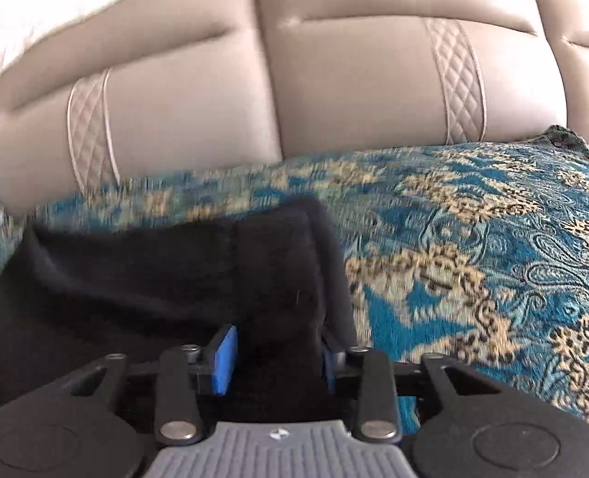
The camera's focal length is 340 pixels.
* **depth reading for pixel (185,77):** 19.8 inches.
* **depth reading for pixel (285,40):** 20.3 inches.
* **depth reading for pixel (445,232):** 10.0 inches.
* **depth reading for pixel (458,87):** 19.8 inches.
* **depth reading for pixel (176,448):** 1.9 inches.
* **depth reading for pixel (62,94):** 19.7 inches.
